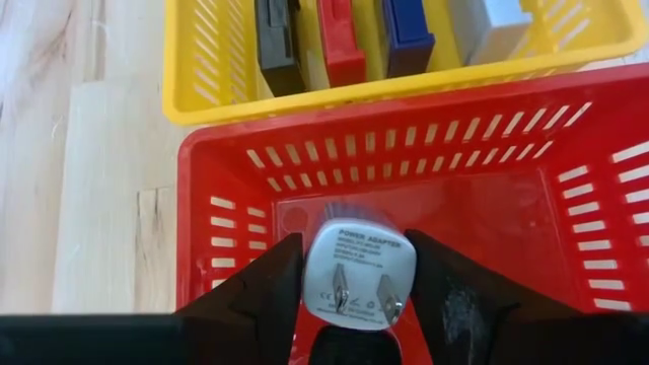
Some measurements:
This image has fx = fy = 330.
Quick one: lateral offset from the jaws to the red tray at (x=232, y=173)? No need to be exact.
Answer:
left by 5 cm
what's the forward distance to the red tray at (x=232, y=173) from the fingertips along the gripper's pointing direction
No need to be exact.
Answer:
2 cm
In the eye-in-hand camera, how far vertically is the red tray at (x=232, y=173) from the gripper's approach line? No need to be exact.
Answer:
up by 2 cm
Estimate depth: the white power adapter at (x=356, y=274). No need to be exact.
Answer:
9 cm
